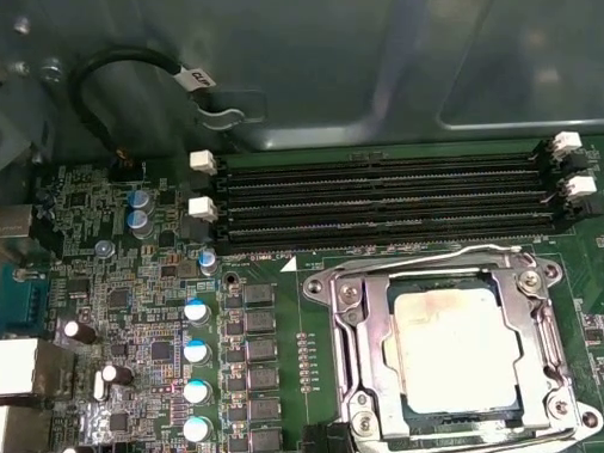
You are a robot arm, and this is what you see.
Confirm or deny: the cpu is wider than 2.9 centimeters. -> yes
